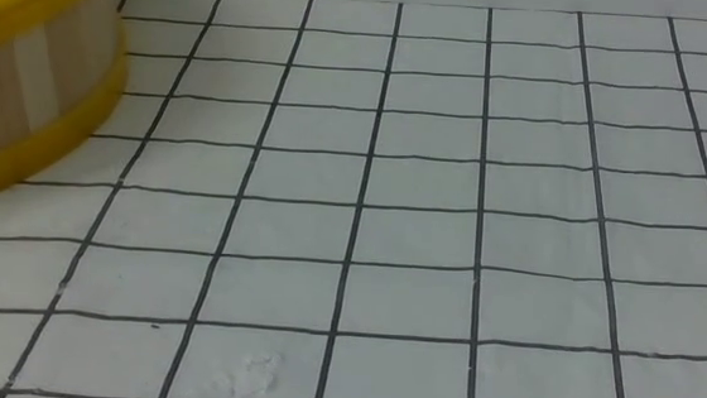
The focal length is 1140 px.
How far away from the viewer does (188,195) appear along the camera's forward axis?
44.9cm

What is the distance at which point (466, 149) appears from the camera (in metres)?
0.481

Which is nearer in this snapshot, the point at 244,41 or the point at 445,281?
the point at 445,281

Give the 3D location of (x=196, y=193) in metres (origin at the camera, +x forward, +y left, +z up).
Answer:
(0.449, 0.061, 0.002)

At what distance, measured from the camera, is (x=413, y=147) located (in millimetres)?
482

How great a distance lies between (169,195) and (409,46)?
16.6 centimetres

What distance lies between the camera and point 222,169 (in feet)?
1.525

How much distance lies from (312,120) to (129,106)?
81 mm

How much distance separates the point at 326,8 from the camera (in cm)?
59.0

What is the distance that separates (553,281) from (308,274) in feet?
0.287

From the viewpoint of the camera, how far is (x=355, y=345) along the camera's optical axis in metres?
0.375

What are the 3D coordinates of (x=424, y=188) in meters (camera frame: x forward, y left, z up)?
(0.455, -0.028, 0.004)

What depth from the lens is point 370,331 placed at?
380 millimetres

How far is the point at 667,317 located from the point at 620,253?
39 mm

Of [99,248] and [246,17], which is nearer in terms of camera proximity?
[99,248]

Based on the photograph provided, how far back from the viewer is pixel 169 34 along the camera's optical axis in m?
0.563

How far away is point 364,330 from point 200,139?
14.1 cm

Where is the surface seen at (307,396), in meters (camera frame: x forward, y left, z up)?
(0.354, 0.014, -0.061)

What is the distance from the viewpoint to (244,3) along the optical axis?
59.3 cm

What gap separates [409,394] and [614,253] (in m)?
0.111
